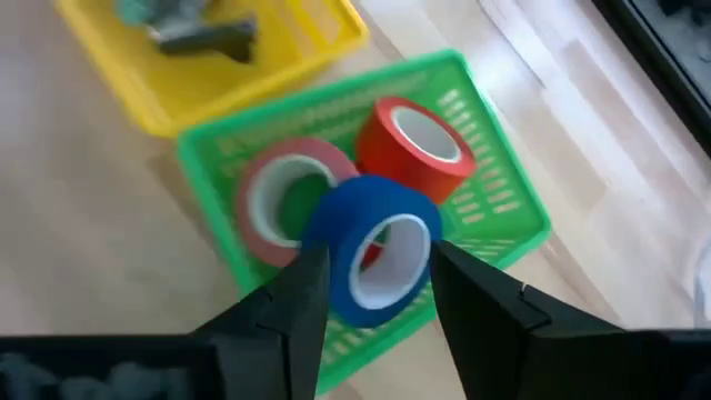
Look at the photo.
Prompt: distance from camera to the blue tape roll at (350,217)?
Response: Approximately 5.1 inches

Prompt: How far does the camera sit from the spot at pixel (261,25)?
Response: Approximately 8.5 inches

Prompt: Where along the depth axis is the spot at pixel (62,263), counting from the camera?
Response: Approximately 6.3 inches

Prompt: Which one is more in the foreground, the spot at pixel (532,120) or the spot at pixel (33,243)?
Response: The spot at pixel (33,243)

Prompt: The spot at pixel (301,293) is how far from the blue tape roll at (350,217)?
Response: Approximately 2.3 inches

